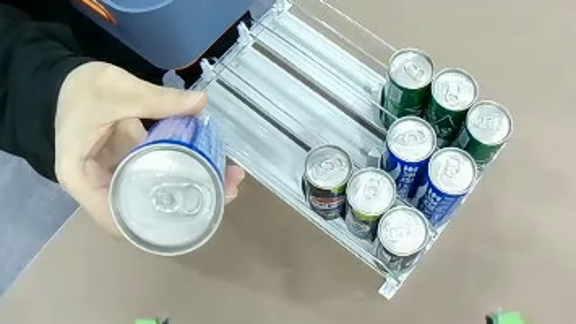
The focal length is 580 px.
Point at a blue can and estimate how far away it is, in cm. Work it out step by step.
Position in the image: (451, 166)
Edges: (427, 177), (464, 196)
Span in pixels = sqrt((464 - 427)**2 + (196 - 177)**2) = 42 px
Actual span ~ 4.3 cm
Depth = focal length * actual span / span in pixels = 580 * 4.3 / 42 = 59.4 cm
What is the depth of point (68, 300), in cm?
66.9
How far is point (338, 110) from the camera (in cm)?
76.3
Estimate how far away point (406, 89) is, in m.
0.63
